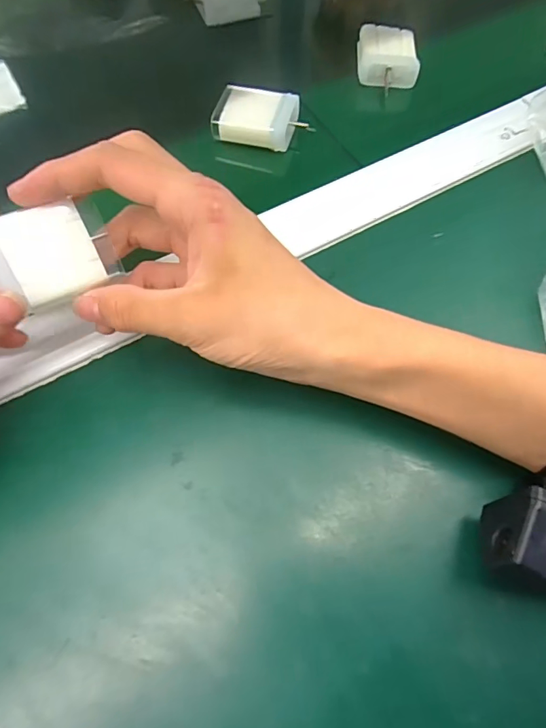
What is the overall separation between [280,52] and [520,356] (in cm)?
63.1

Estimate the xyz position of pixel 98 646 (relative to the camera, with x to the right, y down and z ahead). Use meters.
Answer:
(-0.074, 0.120, 0.193)

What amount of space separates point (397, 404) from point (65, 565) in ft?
0.54

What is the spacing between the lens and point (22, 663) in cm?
18.7

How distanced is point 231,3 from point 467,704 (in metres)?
0.49

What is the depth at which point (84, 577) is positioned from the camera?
0.20 metres

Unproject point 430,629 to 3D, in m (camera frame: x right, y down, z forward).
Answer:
(0.066, 0.111, 0.189)

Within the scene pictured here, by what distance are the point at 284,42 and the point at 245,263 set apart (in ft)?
1.99

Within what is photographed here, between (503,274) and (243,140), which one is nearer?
(503,274)

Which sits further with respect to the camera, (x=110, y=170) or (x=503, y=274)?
(x=503, y=274)

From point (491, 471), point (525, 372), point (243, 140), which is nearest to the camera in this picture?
point (525, 372)

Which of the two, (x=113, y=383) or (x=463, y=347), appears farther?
(x=113, y=383)

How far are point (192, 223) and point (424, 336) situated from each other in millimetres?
104

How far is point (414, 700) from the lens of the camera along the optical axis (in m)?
0.18

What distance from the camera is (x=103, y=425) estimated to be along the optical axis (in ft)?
0.74

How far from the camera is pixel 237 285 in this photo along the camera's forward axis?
0.18m

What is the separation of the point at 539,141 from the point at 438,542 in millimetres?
240

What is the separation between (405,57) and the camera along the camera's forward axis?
32.9 centimetres

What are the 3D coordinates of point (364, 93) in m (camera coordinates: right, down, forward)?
(0.071, -0.208, 0.349)

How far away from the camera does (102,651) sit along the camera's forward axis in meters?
0.19

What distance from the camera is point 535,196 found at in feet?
0.88

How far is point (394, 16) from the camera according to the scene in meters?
0.99

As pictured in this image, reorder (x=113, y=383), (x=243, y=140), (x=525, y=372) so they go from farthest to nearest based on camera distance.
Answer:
(x=243, y=140), (x=113, y=383), (x=525, y=372)
